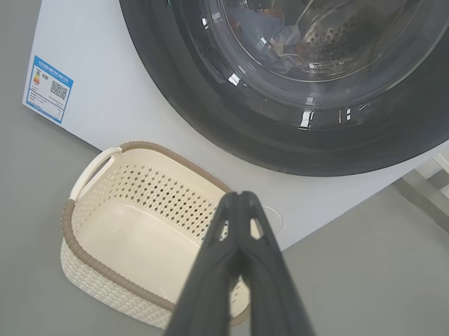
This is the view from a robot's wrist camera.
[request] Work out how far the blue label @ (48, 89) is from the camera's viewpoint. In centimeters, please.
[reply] About 49.7 cm
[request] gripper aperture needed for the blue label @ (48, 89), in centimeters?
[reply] About 7.6 cm
